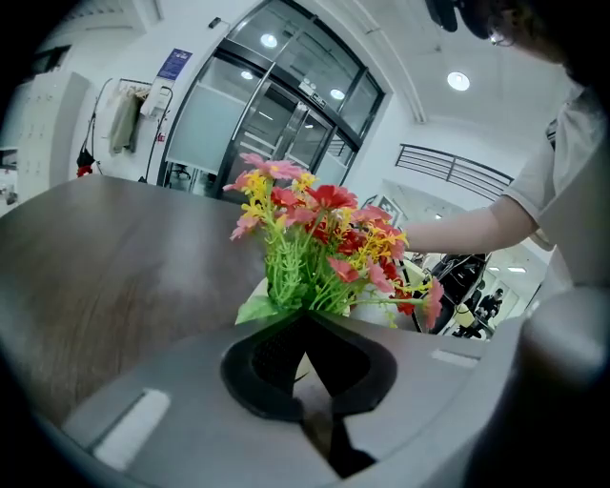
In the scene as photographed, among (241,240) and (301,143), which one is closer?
(241,240)

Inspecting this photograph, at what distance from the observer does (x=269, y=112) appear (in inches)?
75.34

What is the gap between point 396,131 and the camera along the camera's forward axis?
310.3 centimetres

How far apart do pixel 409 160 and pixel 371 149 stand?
4.847ft

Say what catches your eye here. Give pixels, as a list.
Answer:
- pale flower pot [367, 307]

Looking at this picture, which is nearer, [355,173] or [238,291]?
[238,291]

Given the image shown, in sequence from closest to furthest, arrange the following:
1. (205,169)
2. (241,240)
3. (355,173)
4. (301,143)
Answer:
(241,240), (205,169), (301,143), (355,173)

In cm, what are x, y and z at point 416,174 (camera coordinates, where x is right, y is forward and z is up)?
(308.9, 315.7, 179.7)

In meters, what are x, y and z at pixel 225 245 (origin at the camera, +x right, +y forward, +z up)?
(-0.181, 0.307, -0.012)

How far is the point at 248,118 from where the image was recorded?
1.80 meters

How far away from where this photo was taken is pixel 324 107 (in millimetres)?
2187

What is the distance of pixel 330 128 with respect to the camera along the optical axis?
2557 mm

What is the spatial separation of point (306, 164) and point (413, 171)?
3.07 meters

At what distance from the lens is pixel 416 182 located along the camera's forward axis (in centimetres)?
316.7

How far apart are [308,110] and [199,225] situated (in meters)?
3.05

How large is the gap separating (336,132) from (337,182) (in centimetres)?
119.8

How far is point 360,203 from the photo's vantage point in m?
3.74

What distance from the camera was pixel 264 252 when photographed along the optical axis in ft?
1.19
